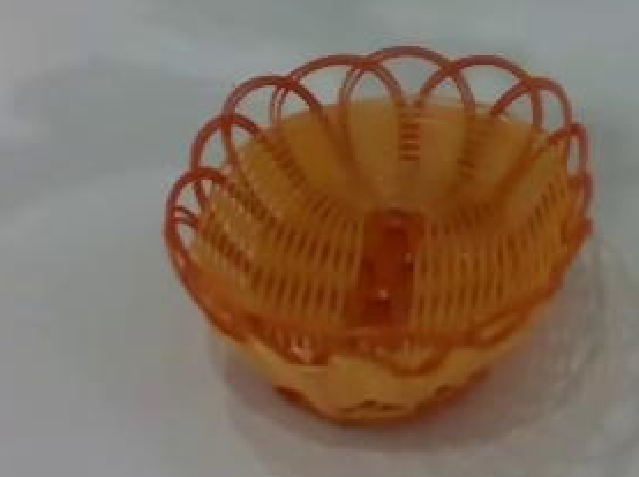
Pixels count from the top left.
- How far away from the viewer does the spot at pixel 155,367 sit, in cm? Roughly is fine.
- around 41cm
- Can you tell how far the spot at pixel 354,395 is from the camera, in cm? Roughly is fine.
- around 37cm
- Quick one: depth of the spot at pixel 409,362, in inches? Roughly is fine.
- around 14in
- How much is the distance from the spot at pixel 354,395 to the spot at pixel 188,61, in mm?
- around 263mm
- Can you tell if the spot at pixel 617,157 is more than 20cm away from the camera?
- yes
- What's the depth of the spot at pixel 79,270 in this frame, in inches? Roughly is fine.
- around 18in
